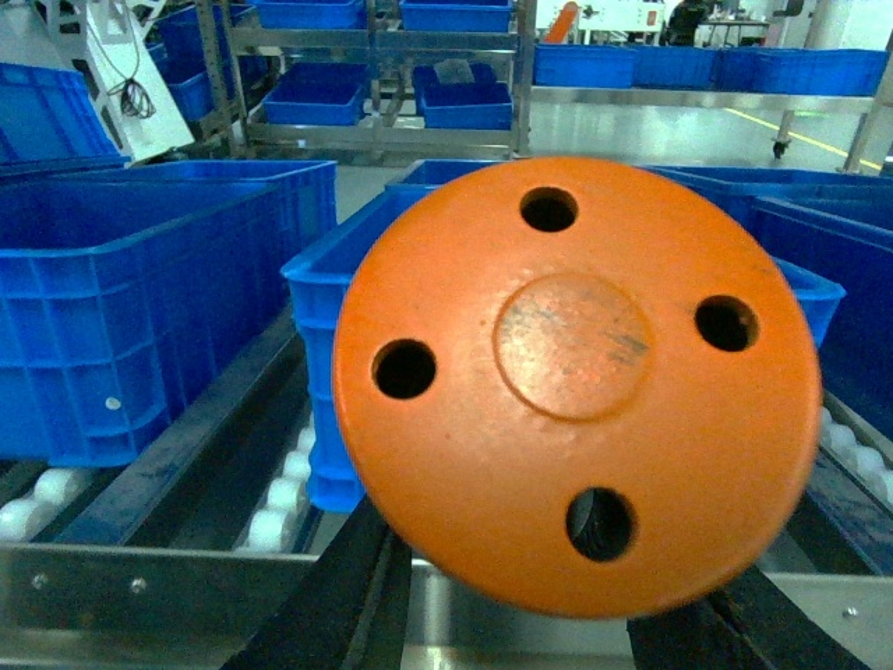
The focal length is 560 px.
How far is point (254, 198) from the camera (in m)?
0.631
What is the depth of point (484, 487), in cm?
7.3
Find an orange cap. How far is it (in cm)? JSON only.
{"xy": [575, 384], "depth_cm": 7.5}
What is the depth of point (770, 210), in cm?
69.9
